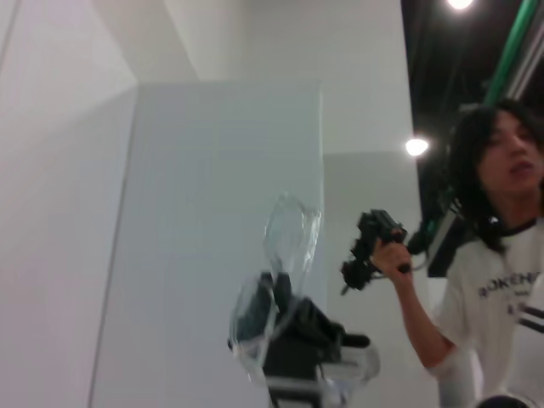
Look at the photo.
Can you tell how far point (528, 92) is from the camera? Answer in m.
Approx. 4.17 m
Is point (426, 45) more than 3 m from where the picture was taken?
Yes
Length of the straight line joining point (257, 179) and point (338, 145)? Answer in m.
Approx. 1.34 m
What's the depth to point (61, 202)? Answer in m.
Approx. 0.82 m
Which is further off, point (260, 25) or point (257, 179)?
Point (260, 25)
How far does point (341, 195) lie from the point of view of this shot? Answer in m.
Approx. 2.21 m
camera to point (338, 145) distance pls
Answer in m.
Approx. 2.30 m
